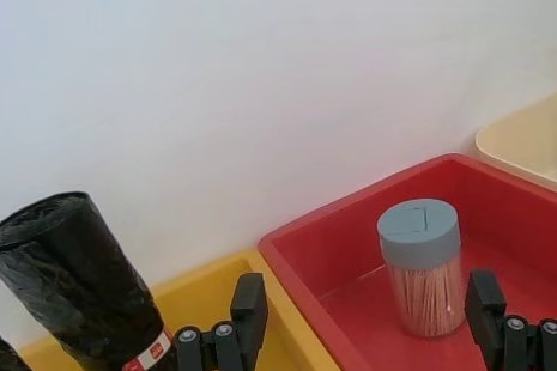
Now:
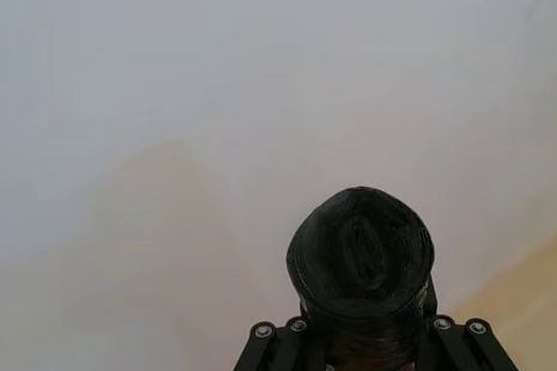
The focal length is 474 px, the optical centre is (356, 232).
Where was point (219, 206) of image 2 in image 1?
out of view
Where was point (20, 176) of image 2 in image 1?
out of view
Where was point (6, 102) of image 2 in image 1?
out of view
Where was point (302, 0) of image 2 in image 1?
out of view
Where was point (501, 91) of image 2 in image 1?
out of view
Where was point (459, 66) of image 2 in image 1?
out of view
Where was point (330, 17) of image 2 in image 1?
out of view
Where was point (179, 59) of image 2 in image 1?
out of view
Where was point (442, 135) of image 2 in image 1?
out of view
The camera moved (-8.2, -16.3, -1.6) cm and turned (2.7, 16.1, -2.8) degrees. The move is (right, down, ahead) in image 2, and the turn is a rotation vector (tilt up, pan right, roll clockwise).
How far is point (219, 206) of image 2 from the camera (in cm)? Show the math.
Match in image 1: out of view, so can't triangulate
Estimated depth: about 26.9 cm
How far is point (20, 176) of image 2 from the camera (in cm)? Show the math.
Match in image 1: out of view, so can't triangulate
Estimated depth: about 20.3 cm
